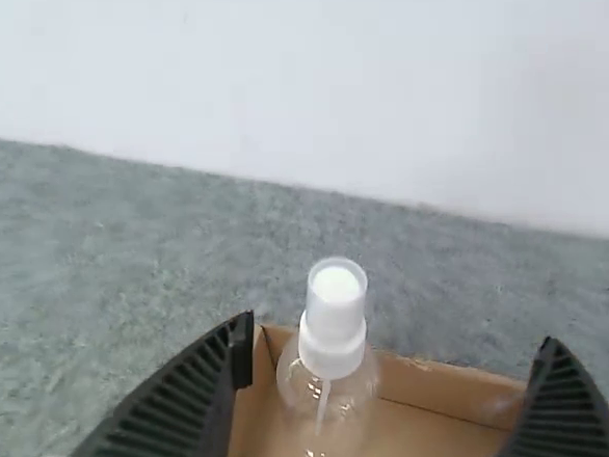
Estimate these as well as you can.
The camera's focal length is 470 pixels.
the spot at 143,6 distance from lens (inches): 14
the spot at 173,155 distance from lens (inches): 19
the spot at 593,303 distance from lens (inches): 15
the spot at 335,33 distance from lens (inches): 13
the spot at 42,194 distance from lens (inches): 17
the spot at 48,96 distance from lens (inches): 18
